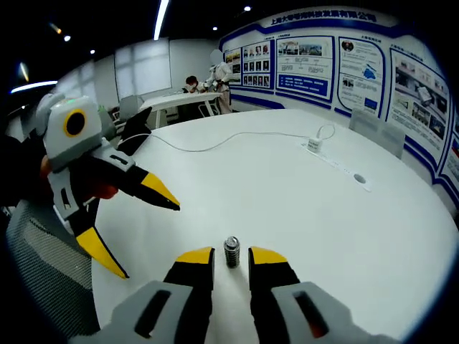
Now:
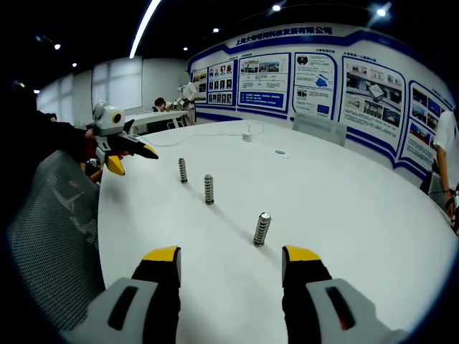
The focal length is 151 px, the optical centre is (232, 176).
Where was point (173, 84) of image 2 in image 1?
[204, 64]
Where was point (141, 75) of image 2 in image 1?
[169, 56]
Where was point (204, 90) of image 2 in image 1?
[238, 71]
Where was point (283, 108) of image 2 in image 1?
[327, 97]
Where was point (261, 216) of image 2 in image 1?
out of view
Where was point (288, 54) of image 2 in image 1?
[331, 37]
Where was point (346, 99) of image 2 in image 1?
[395, 97]
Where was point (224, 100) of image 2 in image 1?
[261, 83]
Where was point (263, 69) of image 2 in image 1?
[304, 52]
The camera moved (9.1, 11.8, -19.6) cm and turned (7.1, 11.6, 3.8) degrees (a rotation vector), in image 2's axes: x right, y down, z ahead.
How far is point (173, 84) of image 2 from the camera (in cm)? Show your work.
Same point in image 1: (204, 64)
Lens distortion: too large to triangulate
Depth ≈ 387.1 cm
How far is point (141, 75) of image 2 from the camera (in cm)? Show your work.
Same point in image 1: (169, 56)
Lens distortion: too large to triangulate
Depth ≈ 306.8 cm
